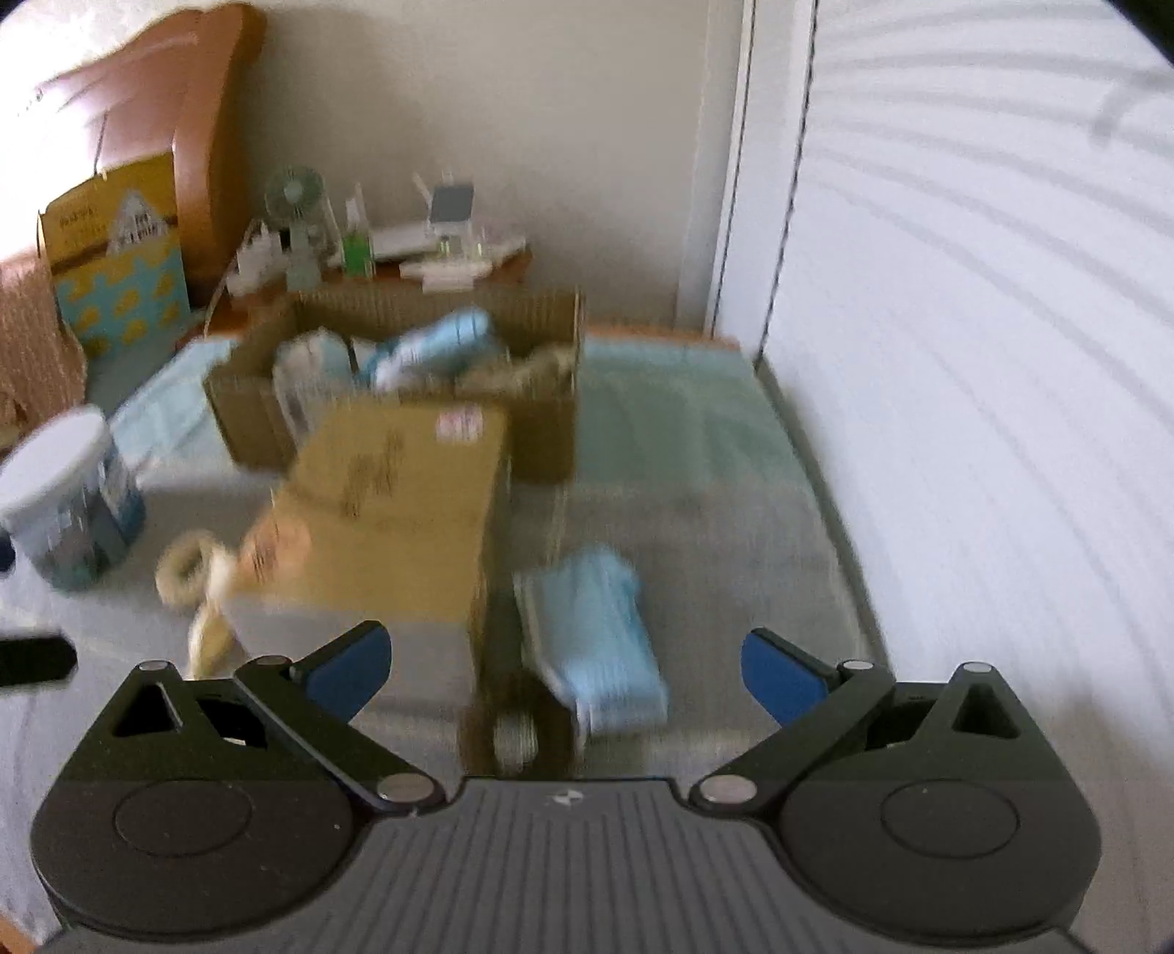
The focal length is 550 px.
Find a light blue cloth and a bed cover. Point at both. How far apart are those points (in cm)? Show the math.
Light blue cloth: at (588, 643), depth: about 18.7 cm
Bed cover: at (690, 478), depth: about 30.8 cm
Gap across the image: about 8.9 cm
Depth gap = 30.8 - 18.7 = 12.1 cm
Straight-line distance = sqrt(gap across the image^2 + depth gap^2) = sqrt(8.9^2 + 12.1^2) = 15.0 cm
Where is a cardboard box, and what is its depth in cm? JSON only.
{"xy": [527, 319], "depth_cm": 36.9}
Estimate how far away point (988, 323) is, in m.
0.162
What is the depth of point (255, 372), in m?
0.320
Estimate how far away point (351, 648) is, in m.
0.105
